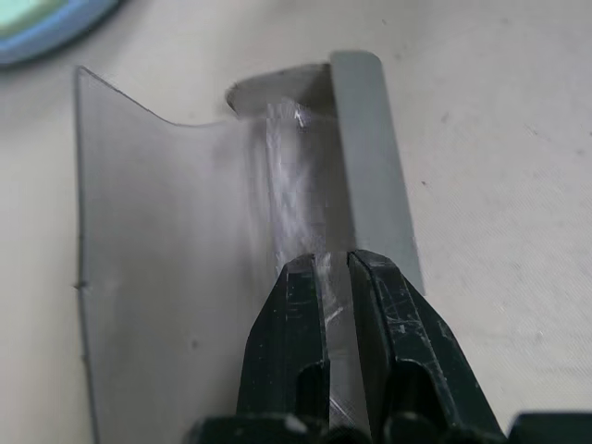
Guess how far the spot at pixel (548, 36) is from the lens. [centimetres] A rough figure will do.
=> 14
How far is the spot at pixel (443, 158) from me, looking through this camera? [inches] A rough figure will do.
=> 6
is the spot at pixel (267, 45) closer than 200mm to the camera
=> Yes.
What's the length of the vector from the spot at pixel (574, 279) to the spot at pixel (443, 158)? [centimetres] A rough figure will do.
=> 6
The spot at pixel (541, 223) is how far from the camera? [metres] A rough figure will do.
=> 0.13
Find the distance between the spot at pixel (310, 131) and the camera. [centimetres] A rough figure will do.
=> 14
